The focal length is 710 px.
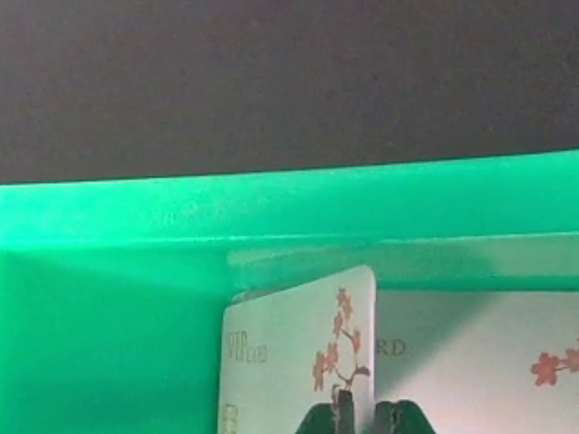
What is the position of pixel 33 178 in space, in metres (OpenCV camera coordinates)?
(-0.077, -0.012, 0.222)

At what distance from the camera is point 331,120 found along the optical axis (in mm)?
184

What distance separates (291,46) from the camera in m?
0.19

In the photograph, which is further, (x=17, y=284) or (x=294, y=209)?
(x=17, y=284)

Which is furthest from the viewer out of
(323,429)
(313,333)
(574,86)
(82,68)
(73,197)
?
(82,68)

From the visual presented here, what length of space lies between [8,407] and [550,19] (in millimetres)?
141

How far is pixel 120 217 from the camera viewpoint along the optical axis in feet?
0.35

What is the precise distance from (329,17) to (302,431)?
13.3 cm

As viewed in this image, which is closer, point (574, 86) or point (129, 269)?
point (129, 269)

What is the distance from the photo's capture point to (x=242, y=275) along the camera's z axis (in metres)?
0.14

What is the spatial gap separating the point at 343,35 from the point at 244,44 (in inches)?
1.18

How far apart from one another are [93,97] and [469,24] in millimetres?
114

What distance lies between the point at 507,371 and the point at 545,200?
2.67 inches

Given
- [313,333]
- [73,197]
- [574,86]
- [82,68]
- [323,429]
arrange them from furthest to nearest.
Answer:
1. [82,68]
2. [574,86]
3. [313,333]
4. [73,197]
5. [323,429]

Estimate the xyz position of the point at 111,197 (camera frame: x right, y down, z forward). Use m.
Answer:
(-0.026, -0.003, 0.107)

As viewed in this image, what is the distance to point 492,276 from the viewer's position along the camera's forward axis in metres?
0.14

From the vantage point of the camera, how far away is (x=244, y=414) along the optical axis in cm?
15.6

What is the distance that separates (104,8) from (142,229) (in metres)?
0.14

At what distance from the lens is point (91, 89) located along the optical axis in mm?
220

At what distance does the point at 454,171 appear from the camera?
8.9 centimetres

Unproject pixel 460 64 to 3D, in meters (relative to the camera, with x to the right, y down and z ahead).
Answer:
(0.042, -0.038, 0.172)

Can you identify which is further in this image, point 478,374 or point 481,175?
point 478,374

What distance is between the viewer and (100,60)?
22.1 cm
